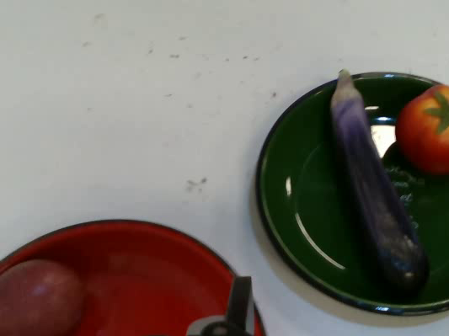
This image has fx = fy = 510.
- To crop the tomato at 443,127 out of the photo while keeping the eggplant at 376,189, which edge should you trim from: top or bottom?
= top
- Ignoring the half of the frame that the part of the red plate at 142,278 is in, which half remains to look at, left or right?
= right
